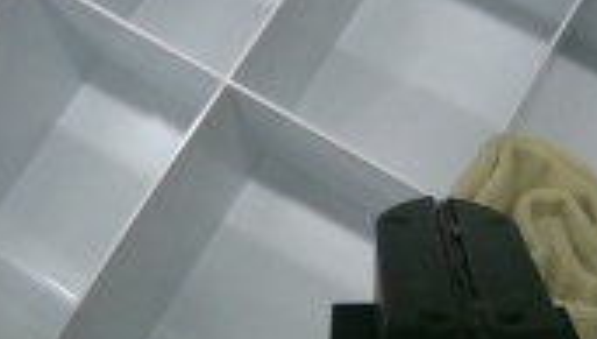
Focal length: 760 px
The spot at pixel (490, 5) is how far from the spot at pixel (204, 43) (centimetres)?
9.0 centimetres

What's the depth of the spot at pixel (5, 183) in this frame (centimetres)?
23.7 centimetres

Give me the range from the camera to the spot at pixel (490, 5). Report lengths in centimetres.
23.5 centimetres

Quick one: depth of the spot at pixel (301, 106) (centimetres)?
23.5 centimetres

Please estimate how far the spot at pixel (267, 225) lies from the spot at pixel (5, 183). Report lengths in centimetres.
8.0 centimetres

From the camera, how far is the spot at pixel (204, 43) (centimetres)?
24.5 centimetres

